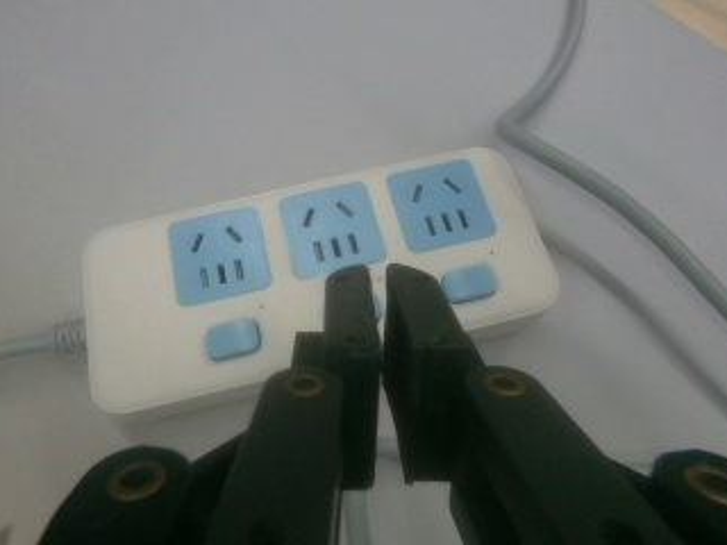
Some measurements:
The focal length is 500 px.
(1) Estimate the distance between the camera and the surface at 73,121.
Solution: 9.0 in
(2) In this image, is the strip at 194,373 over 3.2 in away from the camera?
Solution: Yes
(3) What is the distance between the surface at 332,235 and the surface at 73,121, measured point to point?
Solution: 5.9 in
